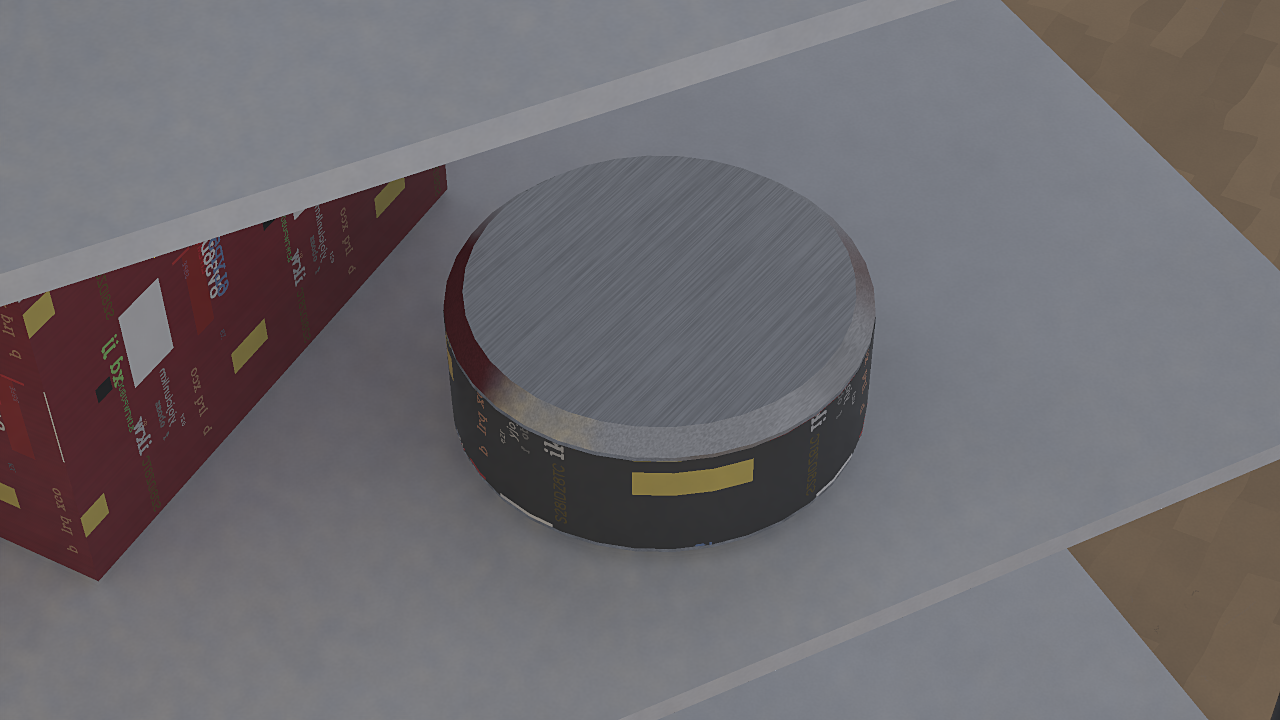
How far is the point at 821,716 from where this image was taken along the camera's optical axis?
1.906 ft

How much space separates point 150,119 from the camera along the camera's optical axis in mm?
294

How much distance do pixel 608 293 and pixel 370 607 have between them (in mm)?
76

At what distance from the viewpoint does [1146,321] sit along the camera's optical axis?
475 mm

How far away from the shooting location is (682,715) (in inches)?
22.89

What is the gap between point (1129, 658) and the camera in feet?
1.948

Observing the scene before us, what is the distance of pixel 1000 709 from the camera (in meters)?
0.582

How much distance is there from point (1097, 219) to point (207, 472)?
0.204 metres

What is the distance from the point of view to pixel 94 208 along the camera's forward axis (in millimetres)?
281

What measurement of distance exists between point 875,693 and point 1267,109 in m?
0.293

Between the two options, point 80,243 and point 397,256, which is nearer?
point 80,243

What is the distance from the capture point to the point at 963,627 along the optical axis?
60.1 cm

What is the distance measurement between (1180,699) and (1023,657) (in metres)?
0.042

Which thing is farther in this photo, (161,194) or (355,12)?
(355,12)

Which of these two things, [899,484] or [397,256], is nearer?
[899,484]

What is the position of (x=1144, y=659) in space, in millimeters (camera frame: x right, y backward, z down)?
(135, -594, 80)

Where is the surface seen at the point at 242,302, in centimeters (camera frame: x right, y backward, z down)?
(-7.9, -43.9, -1.1)

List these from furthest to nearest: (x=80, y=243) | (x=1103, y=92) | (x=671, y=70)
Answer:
(x=1103, y=92)
(x=671, y=70)
(x=80, y=243)

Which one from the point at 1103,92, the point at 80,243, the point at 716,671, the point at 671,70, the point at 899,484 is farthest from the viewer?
the point at 1103,92

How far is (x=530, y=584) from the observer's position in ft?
1.395

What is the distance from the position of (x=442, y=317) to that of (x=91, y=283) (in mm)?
103

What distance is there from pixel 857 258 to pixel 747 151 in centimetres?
8.1

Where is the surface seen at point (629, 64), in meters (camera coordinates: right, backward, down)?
(-0.001, -0.301, -0.040)
